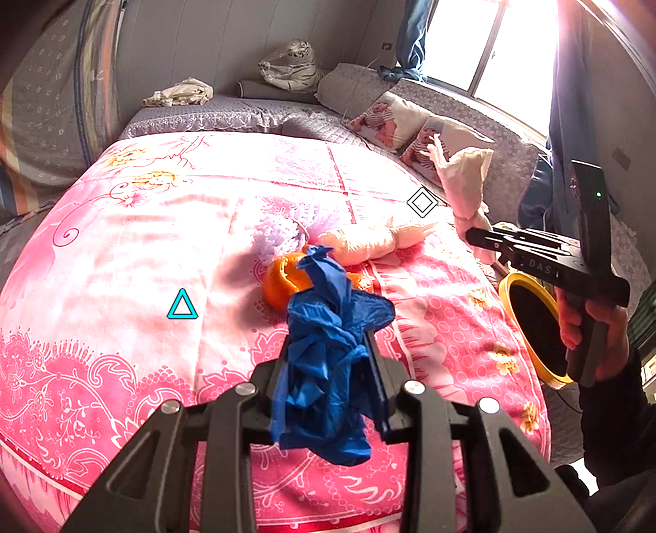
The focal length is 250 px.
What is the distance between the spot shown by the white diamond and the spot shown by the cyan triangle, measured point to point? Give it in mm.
431 mm
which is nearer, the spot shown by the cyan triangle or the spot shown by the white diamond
the spot shown by the cyan triangle
